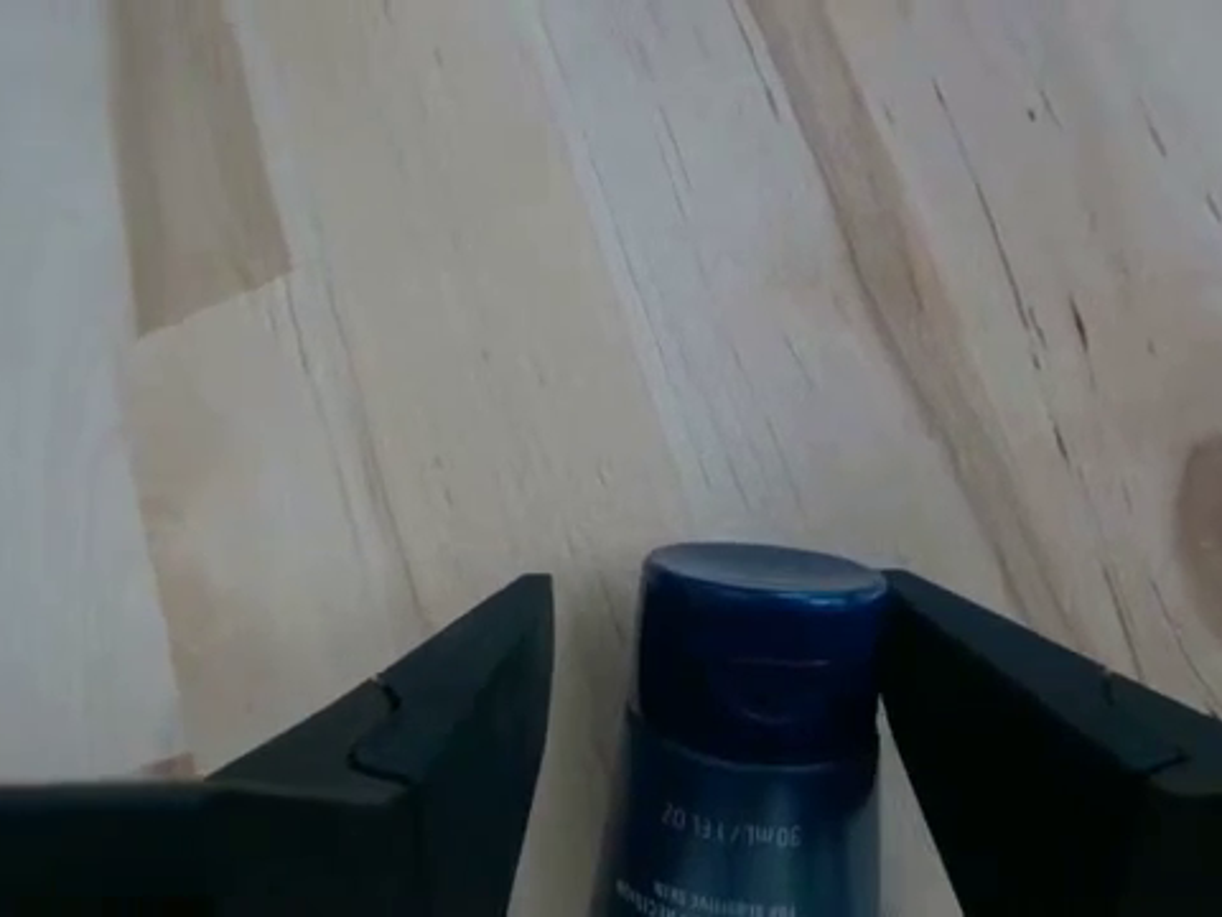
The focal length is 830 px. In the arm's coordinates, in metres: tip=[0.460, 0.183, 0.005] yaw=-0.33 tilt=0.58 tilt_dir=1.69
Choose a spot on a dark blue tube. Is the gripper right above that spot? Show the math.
Dark blue tube: at (747, 701)
Spot straight below the gripper: (728, 598)
Error right in the image ≈ 0.007 m
Error up in the image ≈ -0.010 m
Image right, in the arm's axes = (cos(yaw), sin(yaw)) = (cos(-0.33), sin(-0.33)) = (0.946, -0.324)
Image up, in the arm's axes = (-sin(yaw), cos(yaw)) = (0.324, 0.946)
Move = error right × image right + error up × image up = 0.007 × (0.946, -0.324) + (-0.010) × (0.324, 0.946) = (0.003, -0.012) m
New position = tip + move = (0.460, 0.183) + (0.003, -0.012) = (0.463, 0.171) m
Distance to move = √(0.003² + (-0.012)²) = 0.012 m
Lined up (within 0.02 m)? 0.012 < 0.02, so yes
